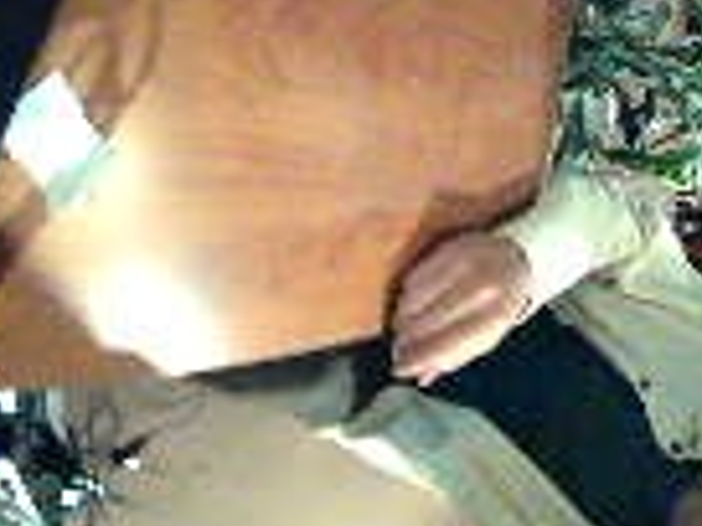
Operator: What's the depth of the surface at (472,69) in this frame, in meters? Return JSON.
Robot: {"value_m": 0.254}
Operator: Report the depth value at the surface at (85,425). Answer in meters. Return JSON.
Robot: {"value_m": 0.969}
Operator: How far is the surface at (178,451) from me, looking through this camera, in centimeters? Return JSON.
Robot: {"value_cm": 120.6}
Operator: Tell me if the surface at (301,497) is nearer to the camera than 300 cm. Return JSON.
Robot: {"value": true}
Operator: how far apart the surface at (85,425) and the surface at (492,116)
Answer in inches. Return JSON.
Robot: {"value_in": 50.5}
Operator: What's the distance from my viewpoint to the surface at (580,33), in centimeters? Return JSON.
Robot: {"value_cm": 53.5}
